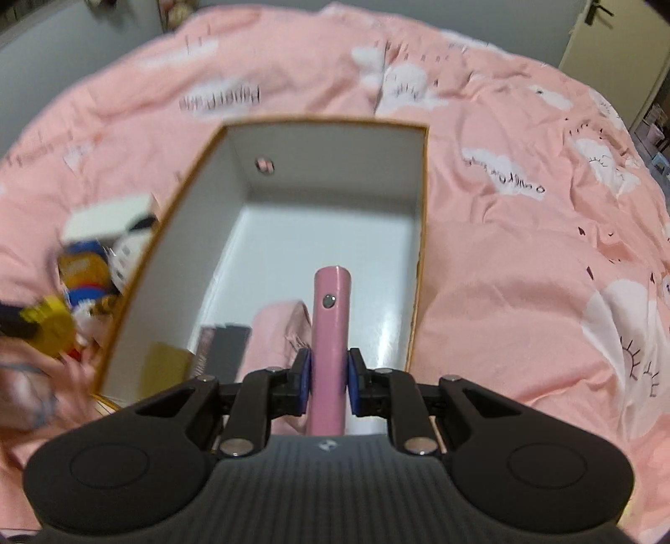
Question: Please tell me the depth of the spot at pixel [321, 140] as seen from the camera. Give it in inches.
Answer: 11.2 in.

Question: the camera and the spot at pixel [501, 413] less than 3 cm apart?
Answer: No.

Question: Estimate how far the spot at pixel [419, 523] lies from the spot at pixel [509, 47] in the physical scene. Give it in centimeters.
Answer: 194.9 cm.

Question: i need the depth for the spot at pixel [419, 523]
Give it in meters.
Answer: 0.035 m.

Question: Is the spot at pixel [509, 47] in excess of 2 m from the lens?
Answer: No.

